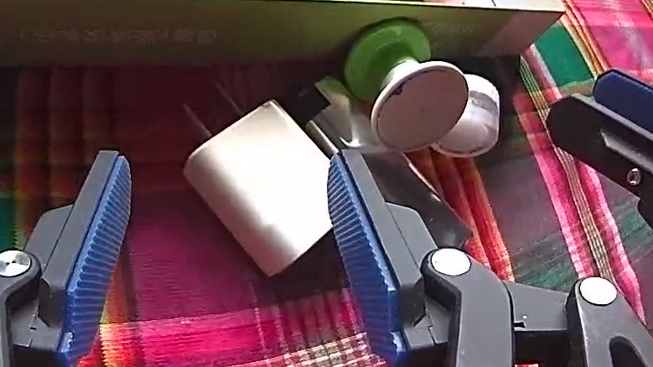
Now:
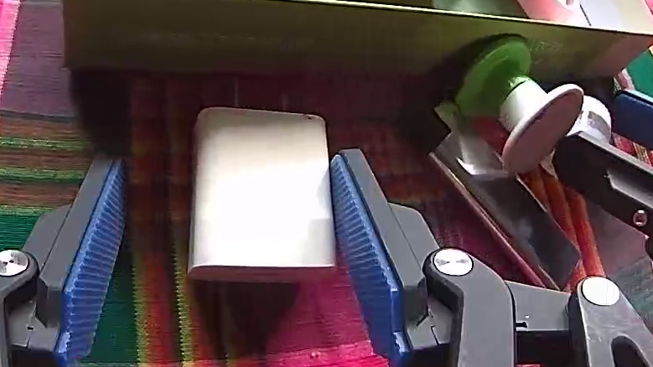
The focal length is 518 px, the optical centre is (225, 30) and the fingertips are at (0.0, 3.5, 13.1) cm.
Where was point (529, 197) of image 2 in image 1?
[413, 174]
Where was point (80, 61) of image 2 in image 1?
out of view
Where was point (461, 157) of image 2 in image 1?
[347, 136]
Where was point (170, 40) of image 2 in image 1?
[51, 37]
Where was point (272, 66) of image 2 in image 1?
[155, 57]
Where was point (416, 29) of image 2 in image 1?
[301, 18]
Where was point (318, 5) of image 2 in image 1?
out of view
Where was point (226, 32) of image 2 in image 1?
[105, 27]
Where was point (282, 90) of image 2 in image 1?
[163, 78]
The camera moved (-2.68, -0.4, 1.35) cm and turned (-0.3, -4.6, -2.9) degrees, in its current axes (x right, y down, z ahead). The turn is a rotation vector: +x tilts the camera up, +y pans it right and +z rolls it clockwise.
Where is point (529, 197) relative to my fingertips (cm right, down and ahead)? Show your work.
In image 1: (413, 174)
Lens distortion: too large to triangulate
Depth by eye ~ 13.9 cm
Right of the camera ~ 9.7 cm
Down from the camera ~ 5.4 cm
From the fingertips = (right, down, depth) - fingertips = (9.7, 5.4, 13.9) - (0.0, 3.5, 13.1) = (9.7, 1.9, 0.8) cm
Between the fingers? no
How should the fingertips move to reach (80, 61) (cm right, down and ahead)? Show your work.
In image 1: out of view, so can't triangulate
Depth by eye ~ 13.7 cm
Right of the camera ~ -4.0 cm
Down from the camera ~ 0.9 cm
From the fingertips = (right, down, depth) - fingertips = (-4.0, 0.9, 13.7) - (0.0, 3.5, 13.1) = (-4.0, -2.6, 0.6) cm
Between the fingers? no
